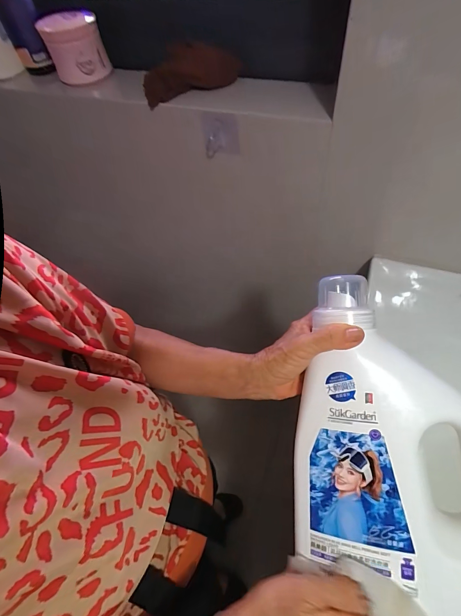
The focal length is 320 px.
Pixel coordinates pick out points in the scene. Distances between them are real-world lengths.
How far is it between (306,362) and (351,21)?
406mm

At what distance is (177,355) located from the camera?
14.24 inches

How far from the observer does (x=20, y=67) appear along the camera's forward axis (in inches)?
25.93

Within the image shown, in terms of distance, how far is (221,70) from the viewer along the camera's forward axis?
21.23 inches

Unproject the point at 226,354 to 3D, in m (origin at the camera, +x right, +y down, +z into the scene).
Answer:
(-0.004, 0.050, 0.349)

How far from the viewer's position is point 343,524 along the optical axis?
0.937 ft

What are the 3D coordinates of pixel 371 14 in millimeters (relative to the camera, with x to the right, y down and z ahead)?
(164, -342, 365)

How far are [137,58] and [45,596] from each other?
2.498ft

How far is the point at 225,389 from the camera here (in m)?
0.35

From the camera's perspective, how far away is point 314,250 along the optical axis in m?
0.67

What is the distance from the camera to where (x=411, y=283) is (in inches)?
22.40

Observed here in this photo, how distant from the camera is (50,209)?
2.385 ft

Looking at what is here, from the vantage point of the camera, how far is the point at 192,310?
87.7cm

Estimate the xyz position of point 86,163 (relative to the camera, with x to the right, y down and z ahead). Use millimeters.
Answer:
(-299, -301, 670)

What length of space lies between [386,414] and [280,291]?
0.51 m

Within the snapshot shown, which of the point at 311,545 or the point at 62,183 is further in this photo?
the point at 62,183

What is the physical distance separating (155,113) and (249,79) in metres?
0.17

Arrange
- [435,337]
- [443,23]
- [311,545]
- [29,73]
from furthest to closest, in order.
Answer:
[29,73] → [435,337] → [443,23] → [311,545]

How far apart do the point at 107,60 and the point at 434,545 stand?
843 mm

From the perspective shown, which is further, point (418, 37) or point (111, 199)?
point (111, 199)

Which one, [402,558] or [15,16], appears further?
[15,16]

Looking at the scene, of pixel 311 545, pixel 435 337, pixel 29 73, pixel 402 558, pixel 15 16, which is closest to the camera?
pixel 402 558

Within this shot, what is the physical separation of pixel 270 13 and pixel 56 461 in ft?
2.09
